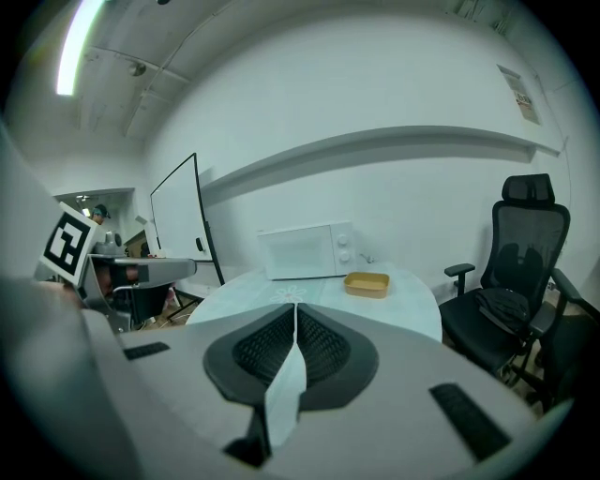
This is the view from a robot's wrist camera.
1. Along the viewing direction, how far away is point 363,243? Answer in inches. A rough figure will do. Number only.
36
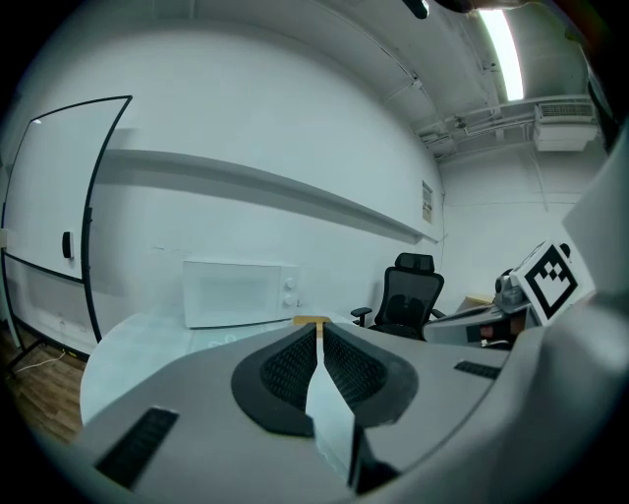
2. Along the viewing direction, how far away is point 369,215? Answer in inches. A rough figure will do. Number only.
53
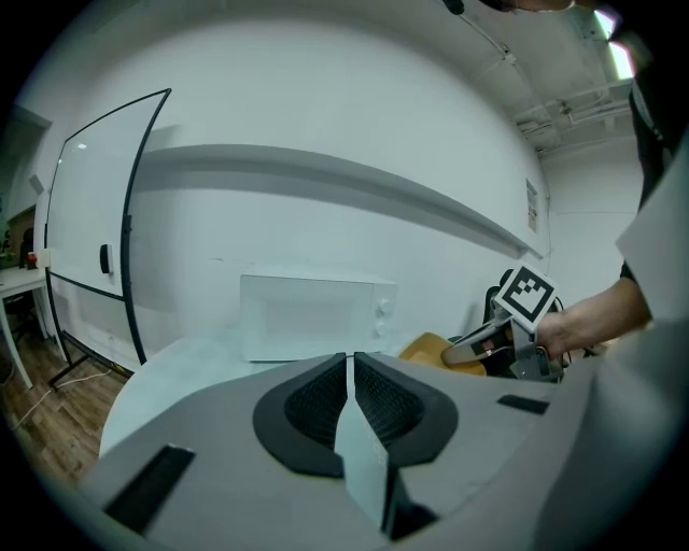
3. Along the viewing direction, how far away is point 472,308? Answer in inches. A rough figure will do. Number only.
45
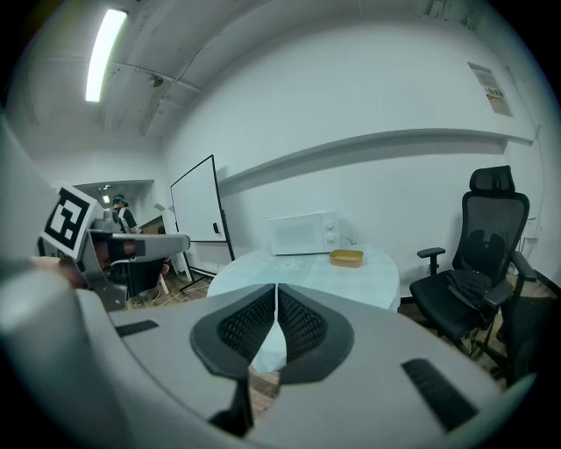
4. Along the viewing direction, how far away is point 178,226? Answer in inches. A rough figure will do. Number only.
70
